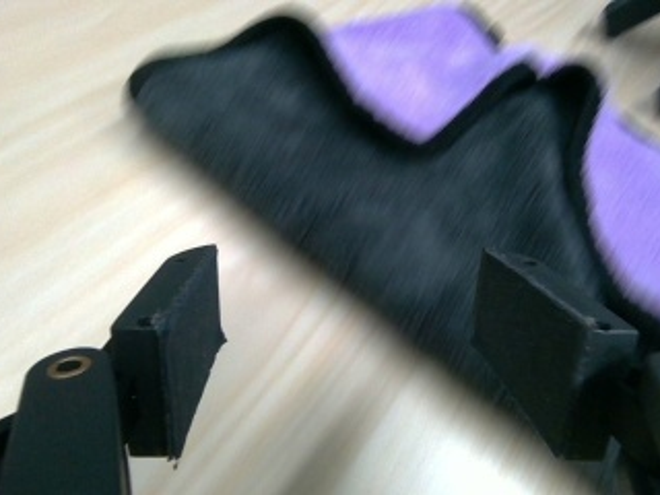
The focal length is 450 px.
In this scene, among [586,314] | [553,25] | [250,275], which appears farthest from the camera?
[553,25]

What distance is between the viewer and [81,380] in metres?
0.061

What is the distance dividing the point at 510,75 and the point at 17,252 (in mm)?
222

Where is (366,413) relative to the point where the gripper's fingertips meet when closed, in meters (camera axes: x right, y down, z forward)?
(0.007, 0.045, 0.028)

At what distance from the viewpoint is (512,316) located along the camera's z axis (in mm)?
88

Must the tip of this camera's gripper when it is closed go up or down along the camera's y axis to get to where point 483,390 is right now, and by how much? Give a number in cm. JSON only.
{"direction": "down", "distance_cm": 4.0}

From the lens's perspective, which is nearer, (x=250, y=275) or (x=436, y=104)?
(x=250, y=275)

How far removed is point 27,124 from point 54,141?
1.7cm

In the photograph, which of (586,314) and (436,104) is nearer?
(586,314)

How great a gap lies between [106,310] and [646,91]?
1.053 ft

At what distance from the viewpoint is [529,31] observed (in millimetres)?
303

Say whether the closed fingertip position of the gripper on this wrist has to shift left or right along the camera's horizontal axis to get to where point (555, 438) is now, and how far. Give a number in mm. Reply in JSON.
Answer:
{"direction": "right", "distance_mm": 32}

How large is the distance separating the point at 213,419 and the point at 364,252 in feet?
0.240

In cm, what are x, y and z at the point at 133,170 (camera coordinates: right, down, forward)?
(-8.2, -3.2, 18.3)

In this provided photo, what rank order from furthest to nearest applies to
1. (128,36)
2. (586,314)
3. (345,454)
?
(128,36)
(345,454)
(586,314)

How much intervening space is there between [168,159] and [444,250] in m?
0.120

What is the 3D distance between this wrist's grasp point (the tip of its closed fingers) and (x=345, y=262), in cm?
4.3

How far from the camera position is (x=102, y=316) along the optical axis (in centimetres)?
14.5

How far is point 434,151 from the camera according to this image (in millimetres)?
195

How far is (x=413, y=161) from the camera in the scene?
193 millimetres

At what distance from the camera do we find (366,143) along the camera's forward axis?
195mm

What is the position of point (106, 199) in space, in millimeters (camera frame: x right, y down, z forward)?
(-89, -19, 172)

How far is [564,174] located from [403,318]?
10.1 cm

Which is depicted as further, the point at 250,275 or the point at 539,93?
the point at 539,93

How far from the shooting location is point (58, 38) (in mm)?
226

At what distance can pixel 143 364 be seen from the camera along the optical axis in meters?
0.067

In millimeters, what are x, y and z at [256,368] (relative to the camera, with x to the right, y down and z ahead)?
(-24, 39, 144)
